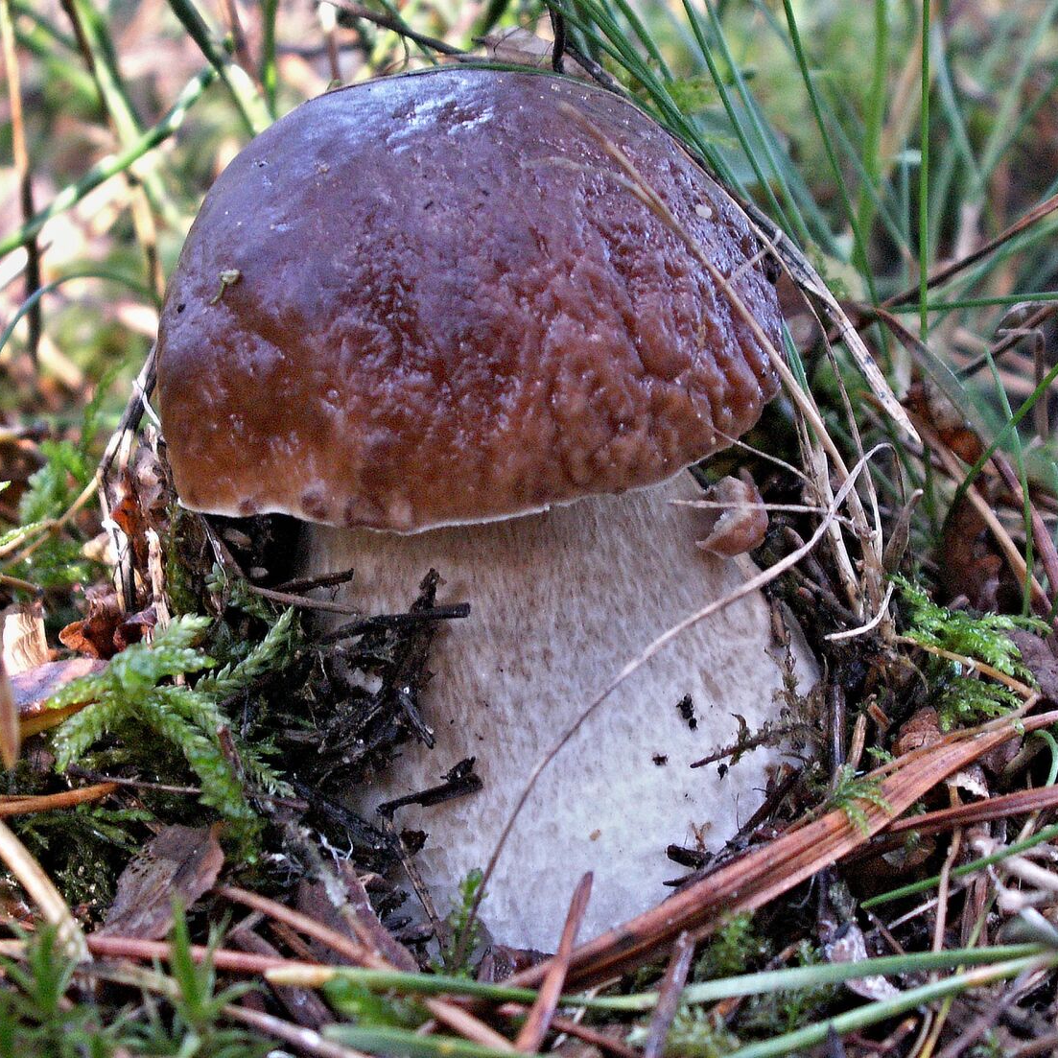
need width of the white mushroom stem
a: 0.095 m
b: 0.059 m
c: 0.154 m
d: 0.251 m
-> b
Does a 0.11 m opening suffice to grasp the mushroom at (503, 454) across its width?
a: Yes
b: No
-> a
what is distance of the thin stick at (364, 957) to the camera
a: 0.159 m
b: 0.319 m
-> a
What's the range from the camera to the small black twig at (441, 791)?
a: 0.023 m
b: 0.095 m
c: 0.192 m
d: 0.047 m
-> c
